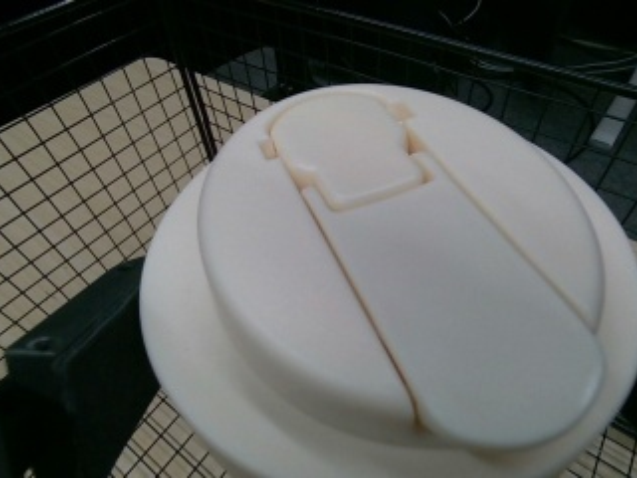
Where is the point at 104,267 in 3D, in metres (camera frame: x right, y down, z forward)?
(-0.149, 0.020, 0.305)

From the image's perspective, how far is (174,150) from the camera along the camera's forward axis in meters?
0.392

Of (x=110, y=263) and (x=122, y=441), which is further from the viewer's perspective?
(x=110, y=263)

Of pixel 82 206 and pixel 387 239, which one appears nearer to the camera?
pixel 387 239

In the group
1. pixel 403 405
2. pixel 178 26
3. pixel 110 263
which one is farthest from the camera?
pixel 110 263

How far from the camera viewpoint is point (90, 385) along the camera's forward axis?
6.4 cm

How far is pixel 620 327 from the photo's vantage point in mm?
60

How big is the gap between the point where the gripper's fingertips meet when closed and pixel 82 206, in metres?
0.315

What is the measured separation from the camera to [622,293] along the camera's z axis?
64 mm

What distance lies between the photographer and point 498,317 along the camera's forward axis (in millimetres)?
54

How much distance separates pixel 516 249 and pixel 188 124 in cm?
40.4

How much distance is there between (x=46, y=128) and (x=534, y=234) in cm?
48.5

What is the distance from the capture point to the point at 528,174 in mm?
71

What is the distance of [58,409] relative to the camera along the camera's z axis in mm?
60

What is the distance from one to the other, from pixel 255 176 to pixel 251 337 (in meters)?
0.028

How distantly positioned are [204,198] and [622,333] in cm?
6.4

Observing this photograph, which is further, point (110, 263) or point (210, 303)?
point (110, 263)

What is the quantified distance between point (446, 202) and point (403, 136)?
1.7 centimetres

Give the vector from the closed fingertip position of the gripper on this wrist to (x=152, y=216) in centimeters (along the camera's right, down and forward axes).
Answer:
(-14.0, -2.4, 22.4)

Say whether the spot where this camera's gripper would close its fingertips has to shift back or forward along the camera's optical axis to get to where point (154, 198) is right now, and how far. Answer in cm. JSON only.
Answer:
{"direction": "forward", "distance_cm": 24.0}

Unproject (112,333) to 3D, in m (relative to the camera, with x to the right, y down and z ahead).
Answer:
(-0.032, 0.015, 0.068)

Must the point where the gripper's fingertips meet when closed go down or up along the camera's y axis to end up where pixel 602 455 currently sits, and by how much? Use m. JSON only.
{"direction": "down", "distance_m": 0.099}

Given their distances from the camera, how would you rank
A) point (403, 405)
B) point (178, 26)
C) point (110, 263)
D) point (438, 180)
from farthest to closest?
point (110, 263) → point (178, 26) → point (438, 180) → point (403, 405)

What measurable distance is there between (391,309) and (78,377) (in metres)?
0.045

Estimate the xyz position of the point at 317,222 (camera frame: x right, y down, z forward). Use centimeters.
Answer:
(0.0, -0.3, 6.4)

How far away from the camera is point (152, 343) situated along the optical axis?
63mm

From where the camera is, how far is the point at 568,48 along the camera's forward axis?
1.804 meters
